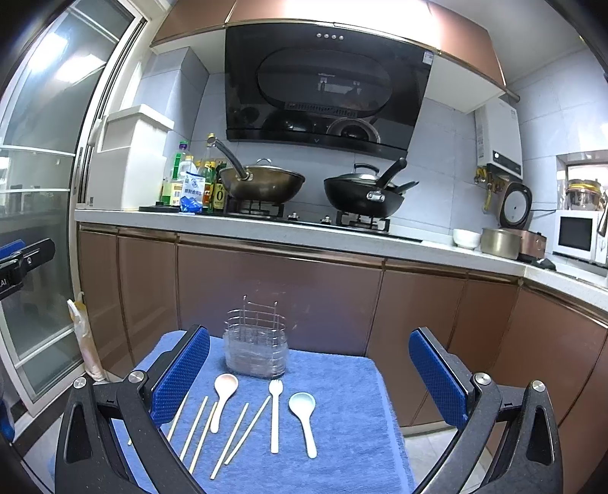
Q: I want to know how far the point at (451, 303) is from the point at (219, 298). Report lengths in cm. A rough figure will do. Return JSON.
A: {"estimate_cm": 67}
Q: I'd like the distance from the camera to the point at (451, 303). Report lengths in cm. A rough figure will do. Return JSON.
A: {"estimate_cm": 60}
Q: Can you see whether the point at (246, 407) or the point at (219, 298) is farther from the camera? Return JSON.
A: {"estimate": "point at (219, 298)"}
Q: Estimate depth: the point at (142, 293). Report lengths in cm. A rough figure will do. Return JSON.
A: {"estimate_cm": 60}
Q: Depth to the point at (379, 366), please. Report lengths in cm. A rough figure will do. Return JSON.
A: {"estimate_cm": 64}
Q: Checking: how far is the point at (319, 217) from the point at (299, 457), in cm? A rough figure will do. Return JSON.
A: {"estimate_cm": 99}
